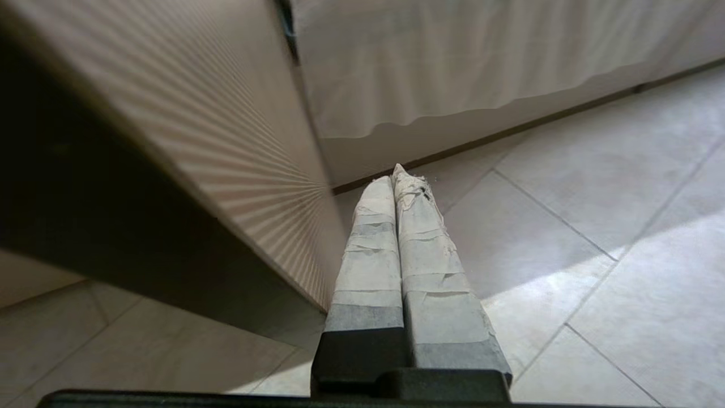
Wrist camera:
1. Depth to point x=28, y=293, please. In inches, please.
31.9 inches or so.
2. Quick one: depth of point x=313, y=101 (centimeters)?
It's 60.7 centimeters away.
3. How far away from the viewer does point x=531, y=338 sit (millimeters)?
I'd say 735 millimeters.
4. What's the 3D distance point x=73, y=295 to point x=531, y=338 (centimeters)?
approx 105.8 centimeters
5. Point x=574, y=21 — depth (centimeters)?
63.5 centimeters.
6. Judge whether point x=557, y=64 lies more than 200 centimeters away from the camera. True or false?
False.
